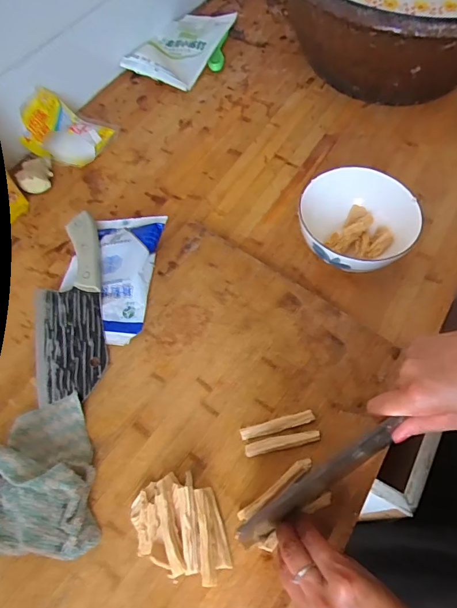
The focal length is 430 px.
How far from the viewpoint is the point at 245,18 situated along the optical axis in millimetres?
833

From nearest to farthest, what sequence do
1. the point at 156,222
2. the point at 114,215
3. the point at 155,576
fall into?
the point at 155,576, the point at 156,222, the point at 114,215

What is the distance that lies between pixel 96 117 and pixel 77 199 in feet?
0.580

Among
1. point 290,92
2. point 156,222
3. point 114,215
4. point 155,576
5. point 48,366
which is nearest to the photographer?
point 155,576

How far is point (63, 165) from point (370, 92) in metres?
0.484

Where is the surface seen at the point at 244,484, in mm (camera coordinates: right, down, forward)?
(16, 173, 413)

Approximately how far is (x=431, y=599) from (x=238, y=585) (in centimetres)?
23.2

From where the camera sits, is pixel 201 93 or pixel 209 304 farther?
pixel 201 93

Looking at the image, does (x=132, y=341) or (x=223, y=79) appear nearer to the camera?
(x=132, y=341)

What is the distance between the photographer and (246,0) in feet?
2.841

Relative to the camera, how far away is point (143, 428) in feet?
1.444

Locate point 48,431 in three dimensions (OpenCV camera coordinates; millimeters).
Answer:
(-181, 129, 434)

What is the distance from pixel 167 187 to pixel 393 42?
0.351 metres

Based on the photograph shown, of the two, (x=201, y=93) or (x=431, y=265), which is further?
(x=201, y=93)

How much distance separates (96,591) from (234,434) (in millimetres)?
180

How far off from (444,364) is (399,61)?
0.463 metres

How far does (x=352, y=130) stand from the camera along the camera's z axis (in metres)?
0.669

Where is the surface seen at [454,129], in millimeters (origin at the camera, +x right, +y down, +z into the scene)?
(356, -275, 677)

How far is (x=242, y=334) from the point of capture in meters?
0.485

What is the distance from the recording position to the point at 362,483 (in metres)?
0.409

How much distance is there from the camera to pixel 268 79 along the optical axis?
73.9cm

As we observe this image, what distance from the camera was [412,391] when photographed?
32.3 centimetres

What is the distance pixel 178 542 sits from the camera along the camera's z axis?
0.372 m
